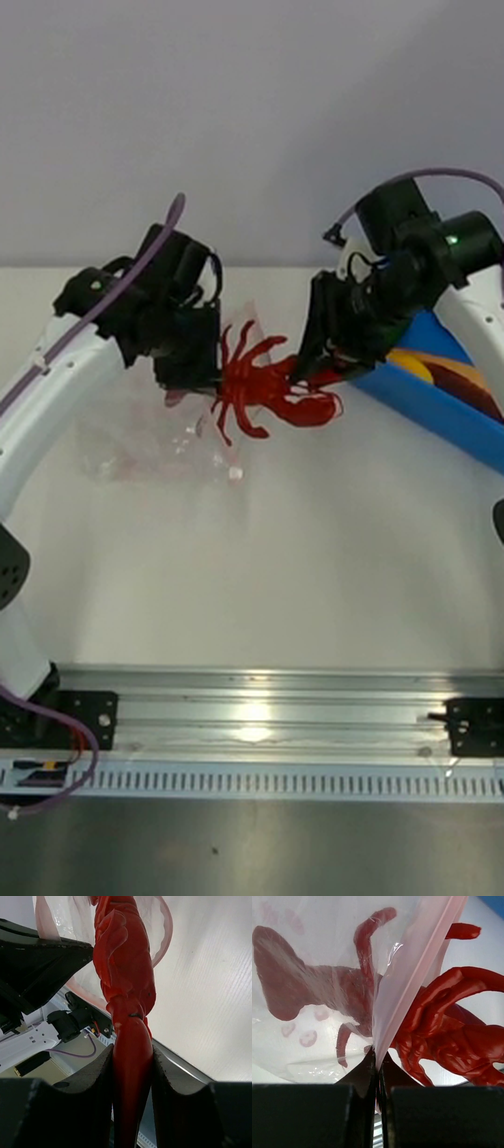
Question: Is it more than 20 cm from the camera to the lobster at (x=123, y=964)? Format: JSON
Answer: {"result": false}

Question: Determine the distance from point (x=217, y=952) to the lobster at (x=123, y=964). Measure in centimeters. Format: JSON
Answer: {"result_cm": 25.2}

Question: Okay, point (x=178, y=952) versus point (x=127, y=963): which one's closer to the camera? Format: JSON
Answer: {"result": "point (x=127, y=963)"}

